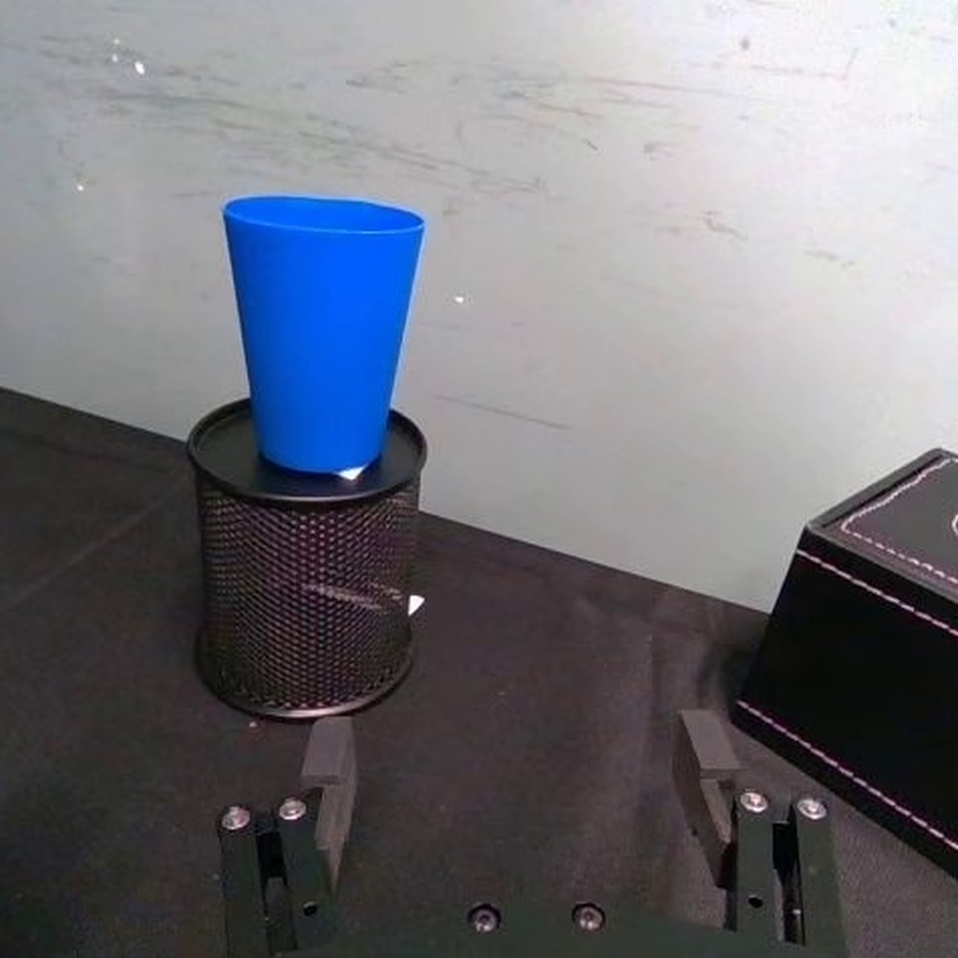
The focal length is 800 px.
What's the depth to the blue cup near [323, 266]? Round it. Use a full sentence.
The blue cup near [323, 266] sits 9 inches from the camera.

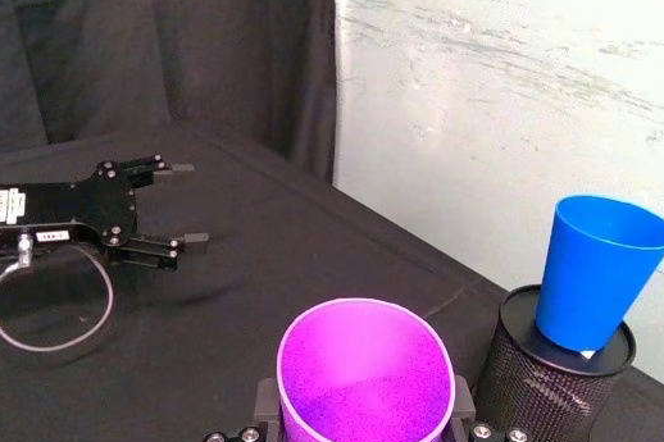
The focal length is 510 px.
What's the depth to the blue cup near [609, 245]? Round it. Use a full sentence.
The blue cup near [609, 245] sits 10 inches from the camera.

